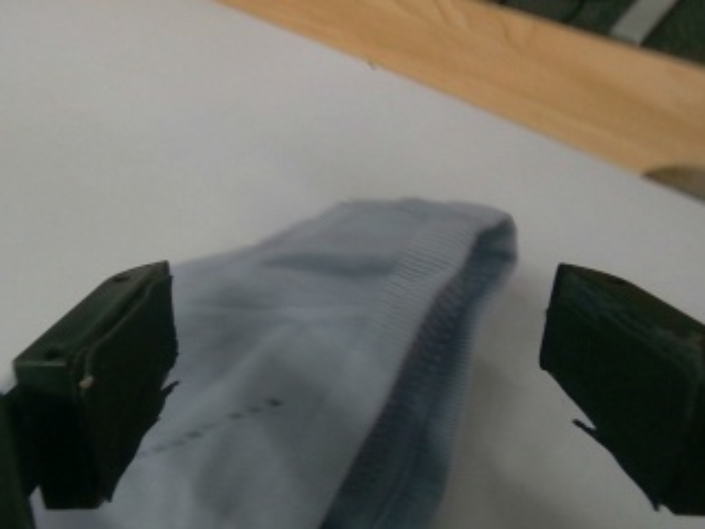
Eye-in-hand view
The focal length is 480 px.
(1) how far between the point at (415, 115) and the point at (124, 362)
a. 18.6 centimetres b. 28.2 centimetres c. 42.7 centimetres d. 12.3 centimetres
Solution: a.
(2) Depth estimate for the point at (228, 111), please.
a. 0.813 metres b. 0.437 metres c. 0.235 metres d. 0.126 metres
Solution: c.
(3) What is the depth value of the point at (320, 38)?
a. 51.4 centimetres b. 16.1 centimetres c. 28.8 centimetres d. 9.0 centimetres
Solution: c.
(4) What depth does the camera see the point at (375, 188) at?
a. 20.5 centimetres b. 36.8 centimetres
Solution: a.
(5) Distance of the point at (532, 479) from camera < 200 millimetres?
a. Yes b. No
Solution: a.
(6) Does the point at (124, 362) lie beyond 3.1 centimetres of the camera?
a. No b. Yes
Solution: b.
